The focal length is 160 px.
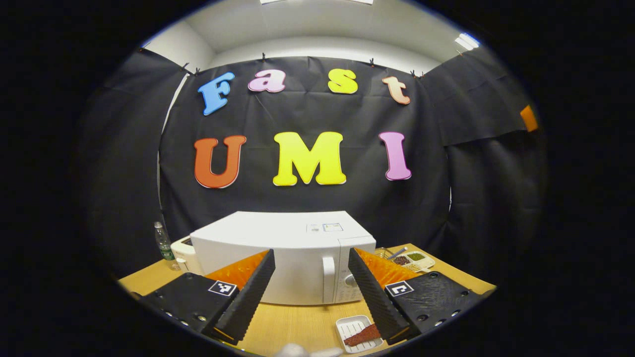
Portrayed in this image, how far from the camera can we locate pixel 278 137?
709 mm

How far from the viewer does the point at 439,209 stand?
67.6 centimetres

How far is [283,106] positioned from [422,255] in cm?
99.6

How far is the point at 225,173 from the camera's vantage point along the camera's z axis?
25.76 inches

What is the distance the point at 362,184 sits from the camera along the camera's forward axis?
734 millimetres

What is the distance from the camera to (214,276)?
3.06 inches

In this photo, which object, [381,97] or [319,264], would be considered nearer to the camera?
[319,264]

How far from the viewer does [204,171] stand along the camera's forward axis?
0.630 m

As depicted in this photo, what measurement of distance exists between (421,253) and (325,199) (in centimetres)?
51.2

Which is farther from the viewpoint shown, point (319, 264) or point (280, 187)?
point (280, 187)

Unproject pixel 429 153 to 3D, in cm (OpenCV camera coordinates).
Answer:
(64.3, -17.0, 72.0)

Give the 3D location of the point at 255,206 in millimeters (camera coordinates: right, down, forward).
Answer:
(-274, 134, 671)

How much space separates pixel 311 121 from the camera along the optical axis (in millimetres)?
740

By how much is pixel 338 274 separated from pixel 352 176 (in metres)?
0.551

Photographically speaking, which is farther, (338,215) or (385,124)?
(385,124)

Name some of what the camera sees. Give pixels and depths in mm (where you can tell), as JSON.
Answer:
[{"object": "round knob", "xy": [350, 281], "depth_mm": 260}, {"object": "boxy white microwave oven", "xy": [278, 247], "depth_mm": 248}, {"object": "small white appliance", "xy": [181, 247]}, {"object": "pale wooden table", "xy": [302, 325]}, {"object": "small white rectangular tray", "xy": [353, 332]}]

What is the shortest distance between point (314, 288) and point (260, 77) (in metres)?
1.097

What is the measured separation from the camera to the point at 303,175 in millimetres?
719
